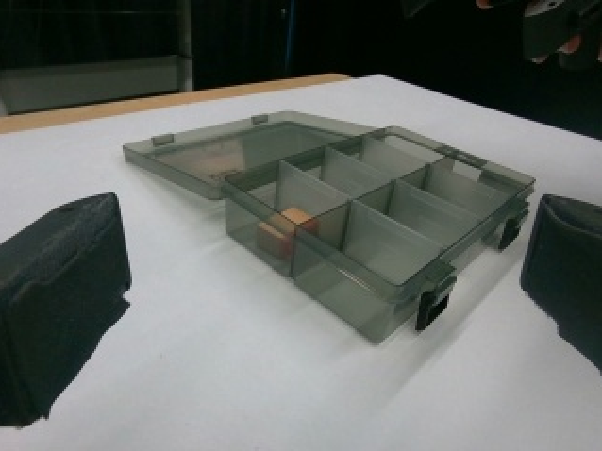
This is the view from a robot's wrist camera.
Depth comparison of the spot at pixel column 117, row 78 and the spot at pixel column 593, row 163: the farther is the spot at pixel column 117, row 78.
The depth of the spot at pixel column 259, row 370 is 19.0 cm.
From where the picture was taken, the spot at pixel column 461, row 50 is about 106.6 cm away.
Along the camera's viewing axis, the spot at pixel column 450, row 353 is 21.2 cm out.
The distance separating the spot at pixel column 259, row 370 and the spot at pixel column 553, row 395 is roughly 14.3 cm.
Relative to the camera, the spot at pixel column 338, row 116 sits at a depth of 52.5 cm.
